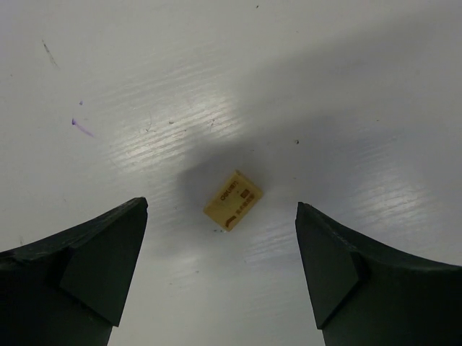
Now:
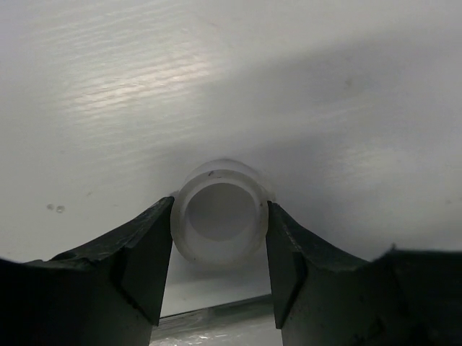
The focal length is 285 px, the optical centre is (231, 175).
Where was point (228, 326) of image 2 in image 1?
out of view
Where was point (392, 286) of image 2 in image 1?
on the gripper
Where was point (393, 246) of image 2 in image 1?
out of view
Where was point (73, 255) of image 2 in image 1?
on the gripper
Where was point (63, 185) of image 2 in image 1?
out of view
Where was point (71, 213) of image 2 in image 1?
out of view
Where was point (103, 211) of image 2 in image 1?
out of view
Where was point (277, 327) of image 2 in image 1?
on the gripper
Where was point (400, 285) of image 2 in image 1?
on the gripper
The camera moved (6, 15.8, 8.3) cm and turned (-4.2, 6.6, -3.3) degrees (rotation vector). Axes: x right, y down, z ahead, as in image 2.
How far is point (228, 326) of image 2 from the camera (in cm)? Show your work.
Same point in image 1: out of view, so can't triangulate
Estimated depth ~ 17.2 cm
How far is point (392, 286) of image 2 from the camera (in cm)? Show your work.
Same point in image 1: it moves with the camera, so can't triangulate
Estimated depth ~ 3.9 cm
